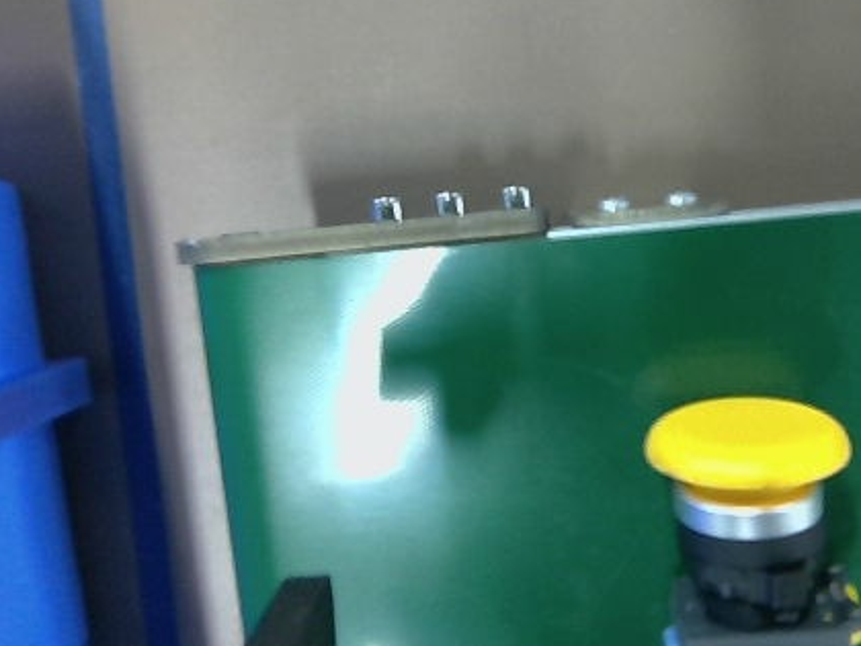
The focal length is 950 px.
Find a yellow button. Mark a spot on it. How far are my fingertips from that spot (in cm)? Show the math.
Where the fingertips would meet: at (632, 595), depth ≈ 16.0 cm
Yellow button: at (743, 450), depth ≈ 20.0 cm
Ahead = object depth - fingertip depth = 20.0 - 16.0 = 4.0 cm
Right of the fingertips ≈ 2.6 cm
Down from the fingertips ≈ -1.6 cm
Distance = √(ahead² + right² + down²) = √(4.0² + 2.6² + (-1.6)²) = 5.0 cm
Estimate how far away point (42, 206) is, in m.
0.275
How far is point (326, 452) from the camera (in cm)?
20.9
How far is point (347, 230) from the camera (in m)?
0.204
